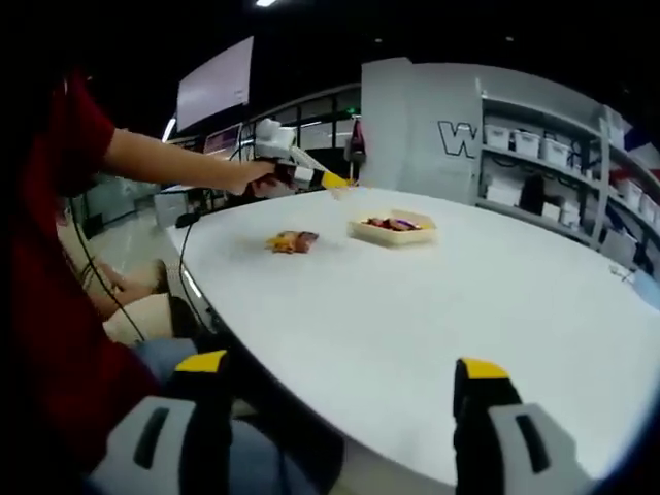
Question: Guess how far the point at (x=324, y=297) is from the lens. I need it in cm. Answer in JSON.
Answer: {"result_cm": 26.3}

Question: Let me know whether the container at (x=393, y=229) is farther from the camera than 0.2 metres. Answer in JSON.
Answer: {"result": true}

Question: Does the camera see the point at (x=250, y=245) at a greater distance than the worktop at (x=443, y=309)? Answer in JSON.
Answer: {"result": true}

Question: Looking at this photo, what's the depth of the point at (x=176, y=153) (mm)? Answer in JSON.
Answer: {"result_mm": 262}

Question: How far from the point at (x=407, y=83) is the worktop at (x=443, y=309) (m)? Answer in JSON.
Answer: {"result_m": 2.946}

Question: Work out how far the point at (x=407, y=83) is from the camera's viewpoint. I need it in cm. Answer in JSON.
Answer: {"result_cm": 195.2}

